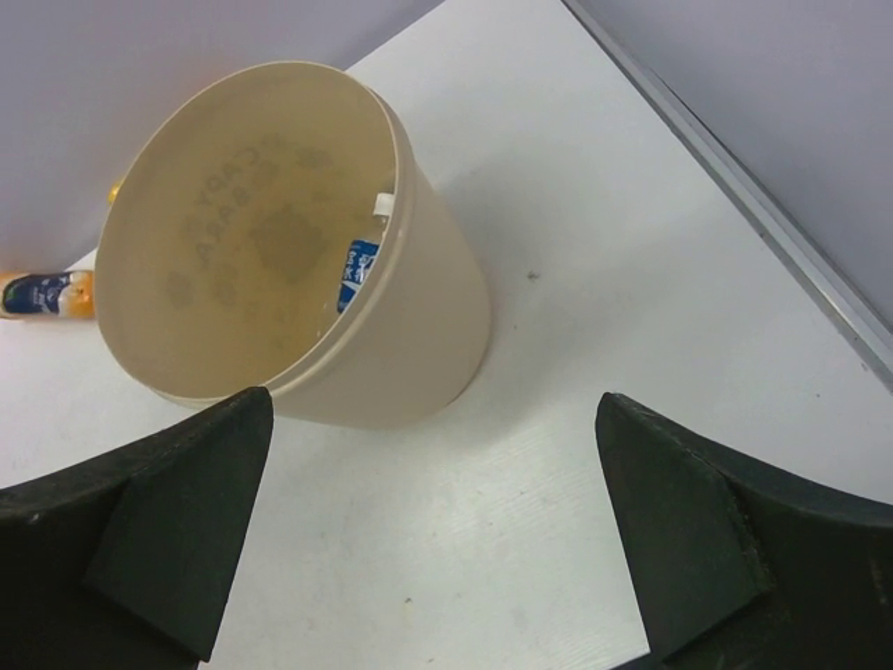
- On which side of the gripper's jaws does the blue label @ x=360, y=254 appear in the photo, left or right?
- left
- What direction should the gripper shift laterally to get closer to the beige bin @ x=240, y=210?
- left
- Is the gripper's fingertip position past the beige bin @ x=240, y=210 after moving 700 mm forward? Yes or no?
- yes
